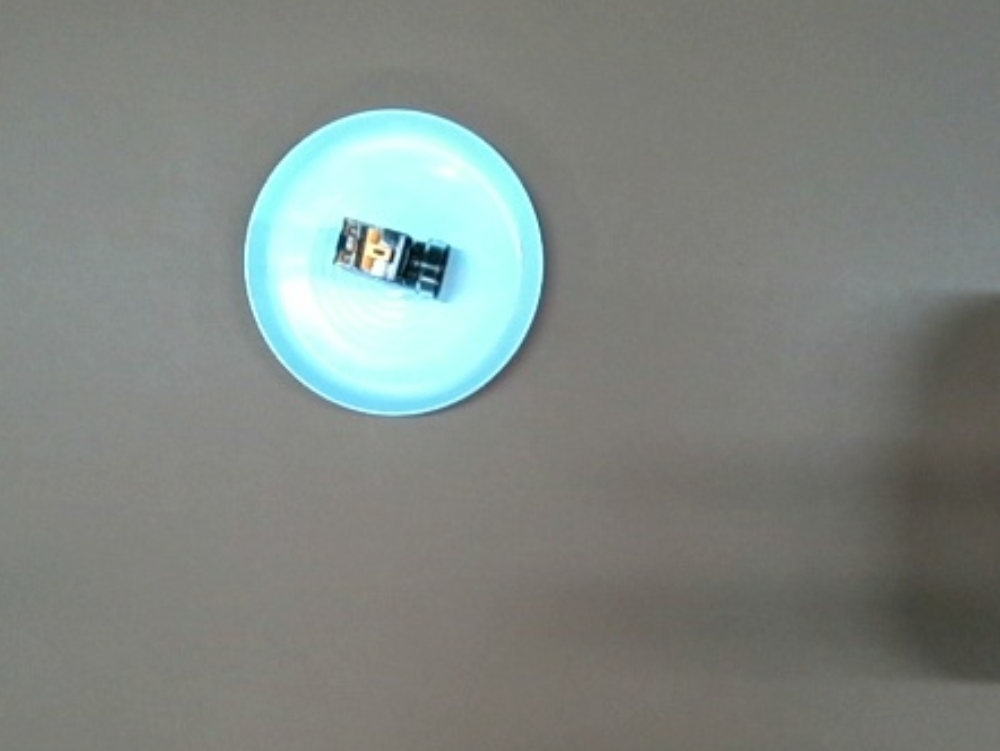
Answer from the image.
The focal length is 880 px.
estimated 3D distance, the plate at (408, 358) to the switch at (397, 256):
6.9 centimetres
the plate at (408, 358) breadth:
18.7 centimetres
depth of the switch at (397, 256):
52.0 centimetres
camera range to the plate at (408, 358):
56.3 centimetres
